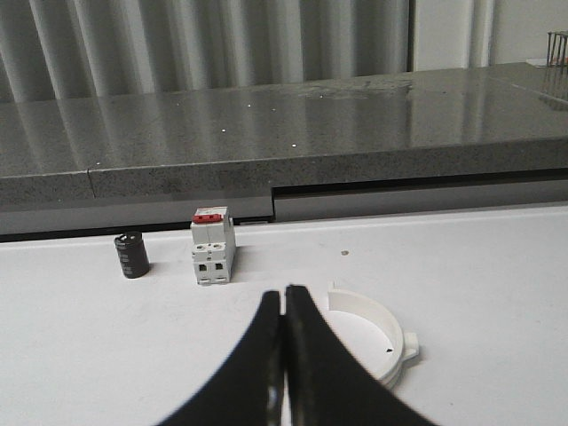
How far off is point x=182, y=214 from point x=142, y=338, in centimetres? Roughly 21.6 cm
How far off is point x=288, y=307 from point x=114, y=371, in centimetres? Roughly 32.8 cm
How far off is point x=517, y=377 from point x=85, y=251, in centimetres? Roughly 49.9 cm
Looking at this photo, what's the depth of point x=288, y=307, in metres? Roughly 0.102 m
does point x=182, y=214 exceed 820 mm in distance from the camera No
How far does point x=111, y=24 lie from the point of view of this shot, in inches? Roughly 41.3 in
